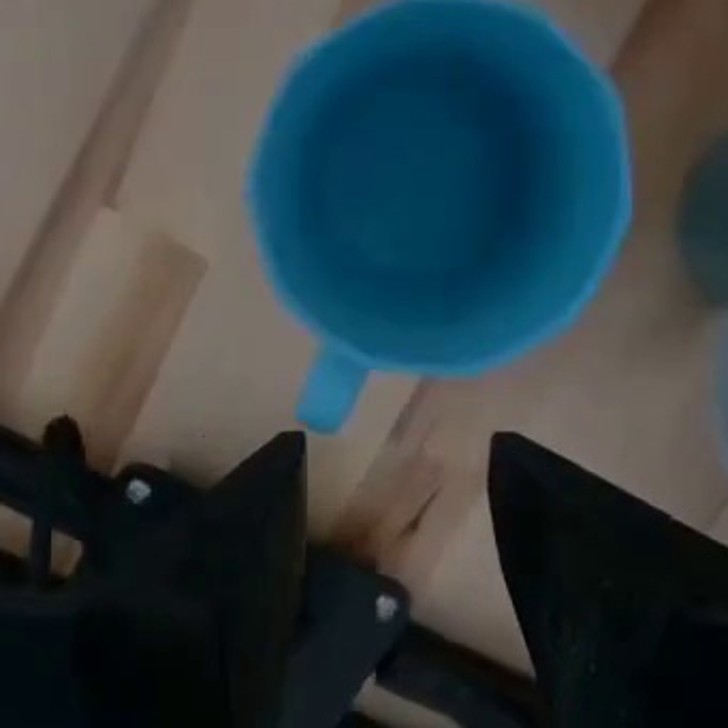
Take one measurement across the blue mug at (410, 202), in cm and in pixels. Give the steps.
Real span ~ 8.5 cm
Edge pixels: (259, 237), (625, 153)
Span in the image = sqrt((625 - 259)**2 + (237 - 153)**2) = 376 px
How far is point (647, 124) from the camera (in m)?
0.244
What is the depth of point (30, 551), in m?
0.271
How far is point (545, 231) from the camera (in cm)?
19.5
